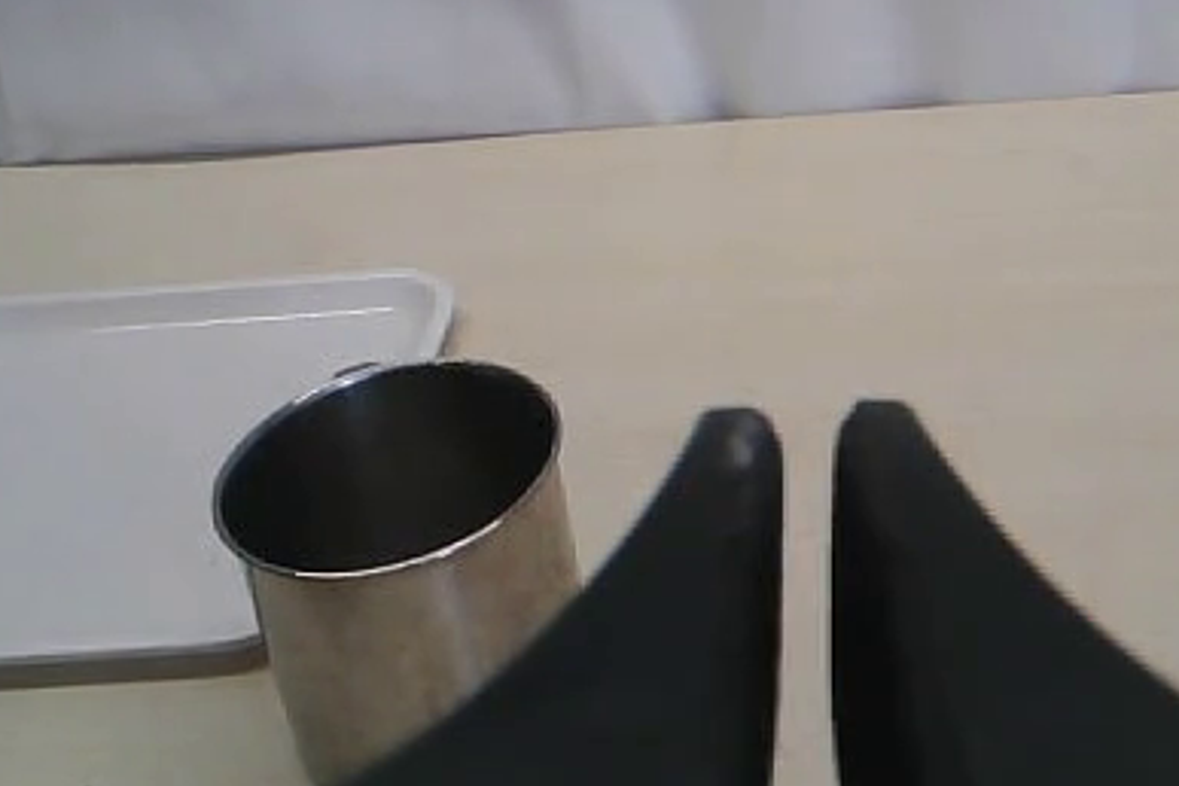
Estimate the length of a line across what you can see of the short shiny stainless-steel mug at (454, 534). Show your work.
Real size ≈ 7.2 cm
Opposite edges: (258, 607), (561, 496)
Apparent size = √((561 - 258)² + (607 - 496)²) = 323 px
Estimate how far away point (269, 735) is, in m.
0.394
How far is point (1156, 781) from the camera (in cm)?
6.5
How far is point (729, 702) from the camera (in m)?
0.073
